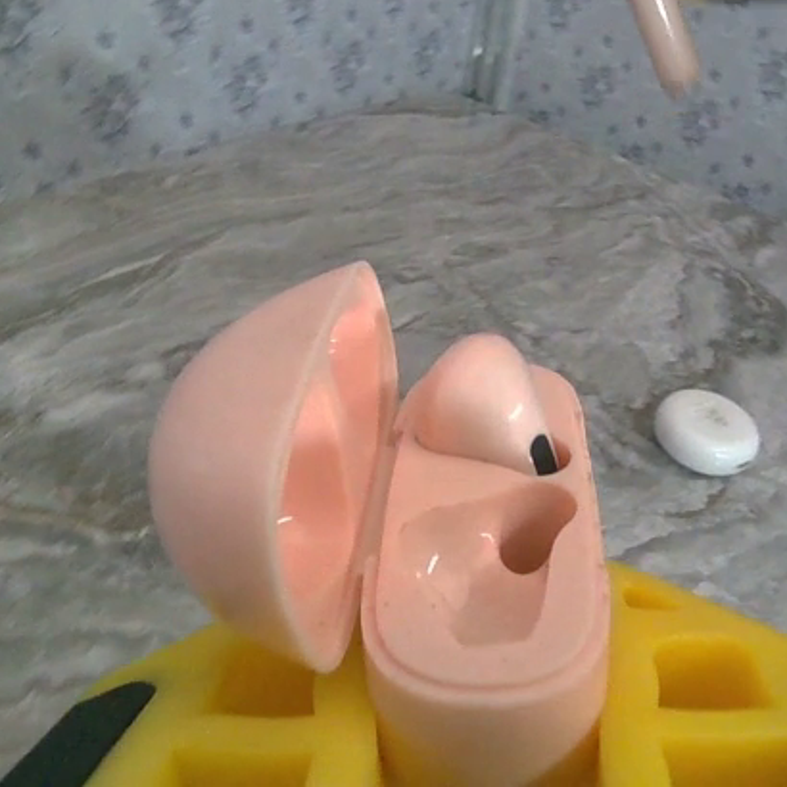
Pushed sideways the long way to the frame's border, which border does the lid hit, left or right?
Right.
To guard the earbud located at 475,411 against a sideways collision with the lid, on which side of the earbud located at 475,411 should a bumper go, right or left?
Left.
